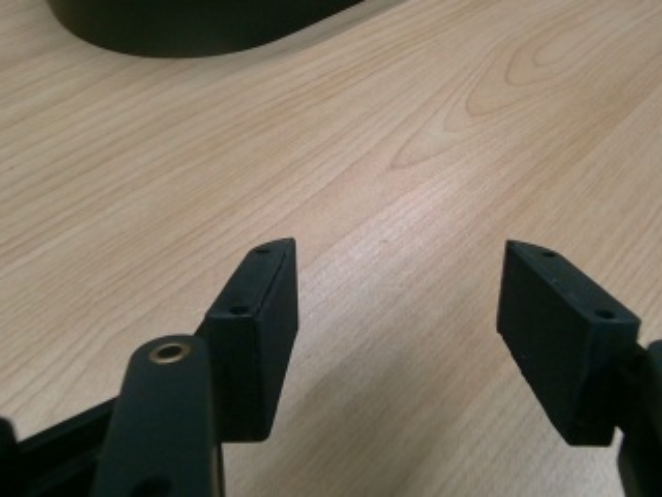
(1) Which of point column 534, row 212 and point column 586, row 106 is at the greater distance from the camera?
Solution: Point column 586, row 106.
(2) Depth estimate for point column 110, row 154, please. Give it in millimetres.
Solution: 171 mm.
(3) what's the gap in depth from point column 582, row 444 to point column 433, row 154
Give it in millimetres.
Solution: 98 mm.
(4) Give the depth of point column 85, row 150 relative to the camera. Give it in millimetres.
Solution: 172 mm.
